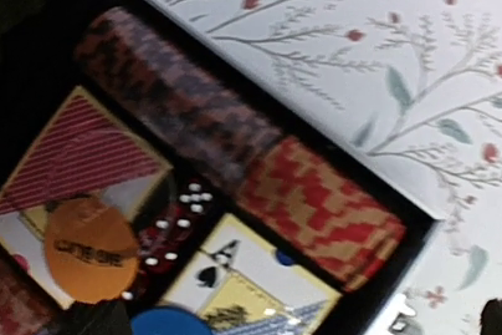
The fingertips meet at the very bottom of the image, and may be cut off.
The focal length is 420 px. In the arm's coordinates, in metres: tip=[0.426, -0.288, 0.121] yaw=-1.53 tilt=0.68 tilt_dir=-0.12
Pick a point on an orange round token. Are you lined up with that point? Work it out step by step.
Orange round token: at (91, 247)
Going straight down, the gripper lands at: (280, 275)
Offset right in the picture ~ -0.087 m
Offset up in the picture ~ 0.010 m
Picture right, in the arm's axes = (cos(yaw), sin(yaw)) = (cos(-1.53), sin(-1.53)) = (0.041, -0.999)
Picture up, in the arm's axes = (-sin(yaw), cos(yaw)) = (0.999, 0.041)
Move = offset right * picture right + offset up * picture up = -0.087 * (0.041, -0.999) + 0.010 * (0.999, 0.041) = (0.006, 0.087) m
Target = tip + move = (0.426, -0.288) + (0.006, 0.087) = (0.432, -0.201) m
Distance to move = sqrt(0.006**2 + 0.087**2) = 0.087 m
Lined up (within 0.02 m)? 0.087 >= 0.02, so no
